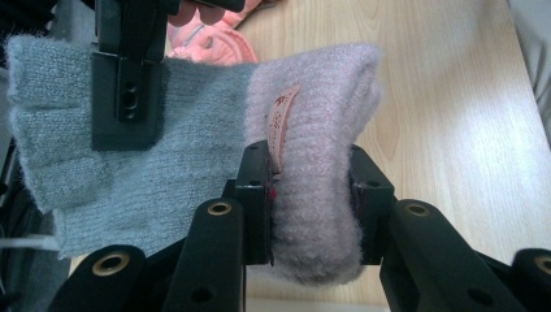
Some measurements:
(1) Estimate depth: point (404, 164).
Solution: about 27.9 centimetres
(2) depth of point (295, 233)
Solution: about 8.6 centimetres
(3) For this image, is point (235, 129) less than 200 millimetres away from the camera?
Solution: yes
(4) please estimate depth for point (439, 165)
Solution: about 26.7 centimetres
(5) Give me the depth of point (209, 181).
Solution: about 11.0 centimetres
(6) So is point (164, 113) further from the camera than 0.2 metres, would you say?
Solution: no
